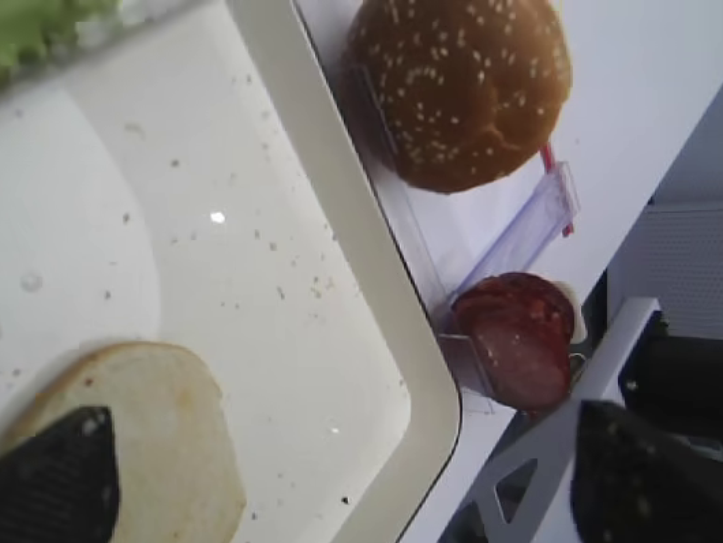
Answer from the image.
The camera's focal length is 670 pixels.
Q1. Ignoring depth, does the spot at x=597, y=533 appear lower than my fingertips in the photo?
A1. yes

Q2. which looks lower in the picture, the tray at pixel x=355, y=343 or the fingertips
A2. the fingertips

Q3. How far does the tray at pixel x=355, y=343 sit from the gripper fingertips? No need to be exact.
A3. 7 inches

